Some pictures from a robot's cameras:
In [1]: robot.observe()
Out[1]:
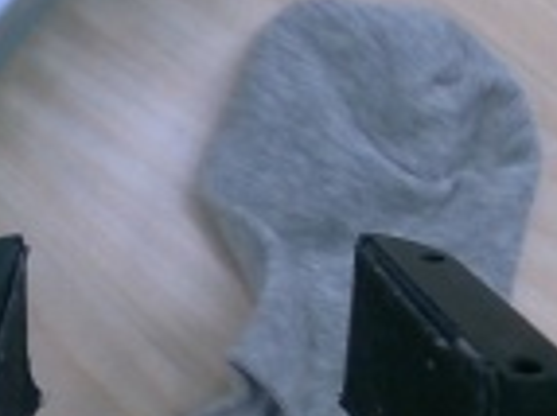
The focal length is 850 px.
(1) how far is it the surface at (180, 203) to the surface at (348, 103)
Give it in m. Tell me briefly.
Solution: Roughly 0.047m.
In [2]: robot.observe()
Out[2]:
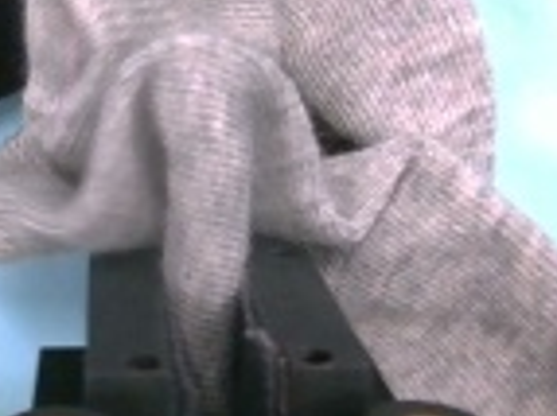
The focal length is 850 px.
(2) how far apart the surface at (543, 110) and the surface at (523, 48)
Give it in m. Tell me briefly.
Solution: approx 0.009m
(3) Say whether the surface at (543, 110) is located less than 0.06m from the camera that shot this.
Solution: no
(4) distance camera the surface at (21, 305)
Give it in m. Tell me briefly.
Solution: About 0.109m from the camera.
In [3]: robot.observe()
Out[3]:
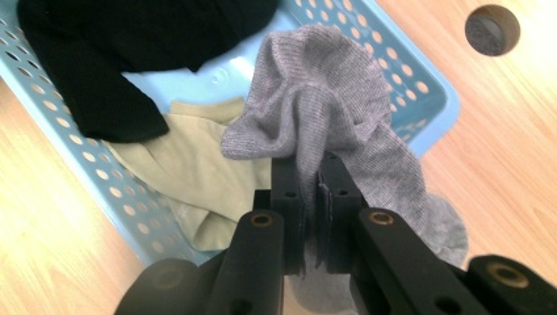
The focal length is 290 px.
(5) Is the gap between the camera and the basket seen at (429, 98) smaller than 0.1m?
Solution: no
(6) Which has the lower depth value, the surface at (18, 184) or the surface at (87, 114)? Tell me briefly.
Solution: The surface at (87, 114), I think.
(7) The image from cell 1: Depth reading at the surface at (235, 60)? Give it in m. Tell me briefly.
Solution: Around 0.216m.
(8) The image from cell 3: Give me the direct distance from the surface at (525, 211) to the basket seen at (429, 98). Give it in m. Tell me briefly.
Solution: The distance is about 0.157m.
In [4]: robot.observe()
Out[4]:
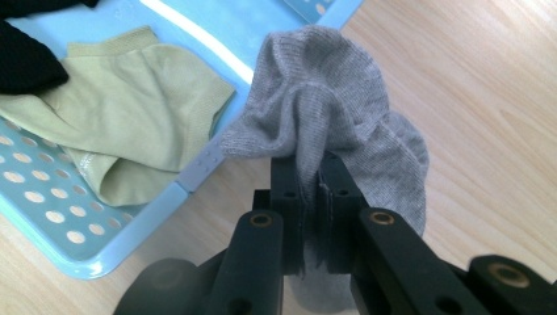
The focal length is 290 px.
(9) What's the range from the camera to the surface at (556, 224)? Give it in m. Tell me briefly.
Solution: The depth is 0.213m.
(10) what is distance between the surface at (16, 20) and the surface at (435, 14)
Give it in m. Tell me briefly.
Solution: ~0.324m
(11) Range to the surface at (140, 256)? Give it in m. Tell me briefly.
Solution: The surface at (140, 256) sits about 0.218m away.
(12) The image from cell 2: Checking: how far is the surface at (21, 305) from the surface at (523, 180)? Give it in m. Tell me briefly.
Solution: Looks like 0.072m.
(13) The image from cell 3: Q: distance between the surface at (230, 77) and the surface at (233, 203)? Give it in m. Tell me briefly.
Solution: Estimated: 0.114m.
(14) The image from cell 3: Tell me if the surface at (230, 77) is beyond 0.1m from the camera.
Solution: yes
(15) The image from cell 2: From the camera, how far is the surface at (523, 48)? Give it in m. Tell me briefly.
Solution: Somewhere near 0.128m.
